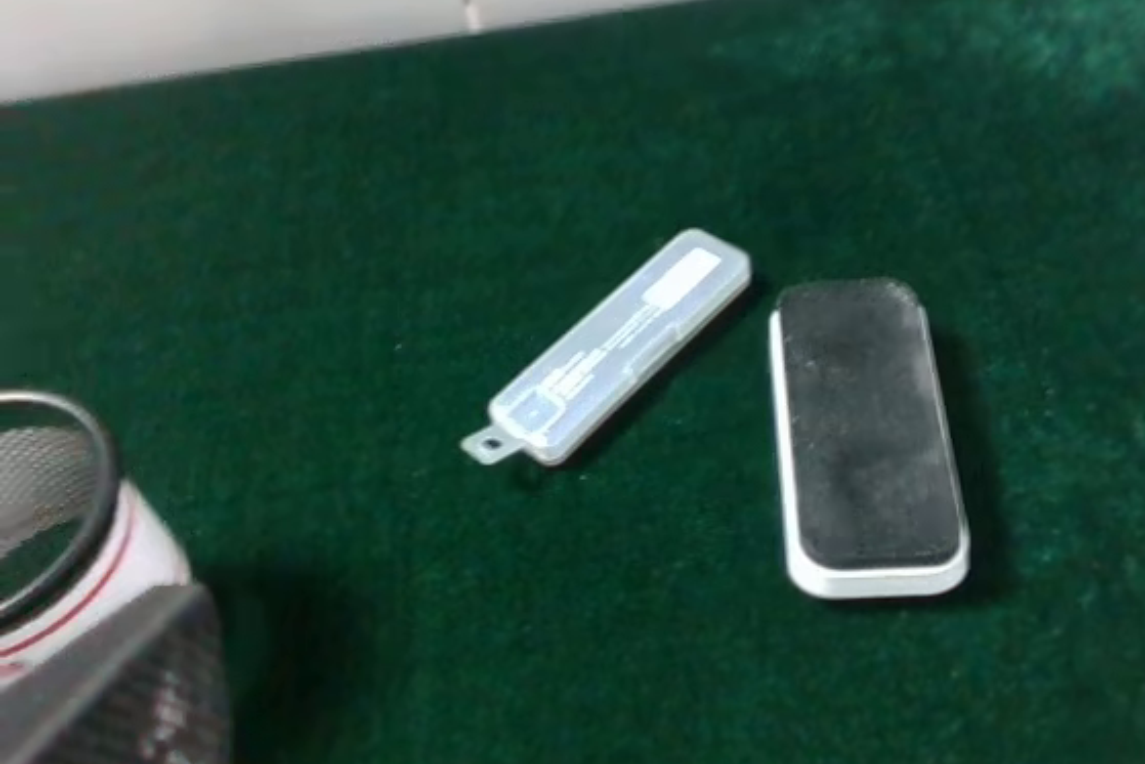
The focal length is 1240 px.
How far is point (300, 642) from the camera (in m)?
0.44
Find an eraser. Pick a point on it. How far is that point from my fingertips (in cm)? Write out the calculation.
Where the fingertips would meet: pixel (685, 652), depth ≈ 12.0 cm
Eraser: pixel (871, 429), depth ≈ 44.4 cm
Ahead = object depth - fingertip depth = 44.4 - 12.0 = 32.4 cm
Right of the fingertips ≈ 7.3 cm
Down from the fingertips ≈ 0.1 cm
Total distance = sqrt(ahead^2 + right^2 + down^2) = sqrt(32.4^2 + 7.3^2 + 0.1^2) = 33.2 cm
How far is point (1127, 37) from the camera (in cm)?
62.8
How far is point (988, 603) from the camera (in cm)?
42.9
